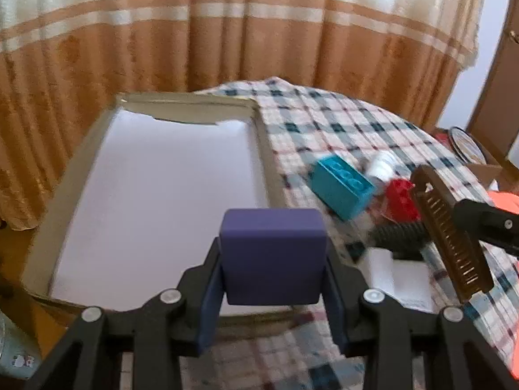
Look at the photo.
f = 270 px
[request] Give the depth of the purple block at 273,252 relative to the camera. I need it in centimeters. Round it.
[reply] Roughly 9 cm.
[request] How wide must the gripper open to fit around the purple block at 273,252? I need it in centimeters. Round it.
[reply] Probably around 4 cm.
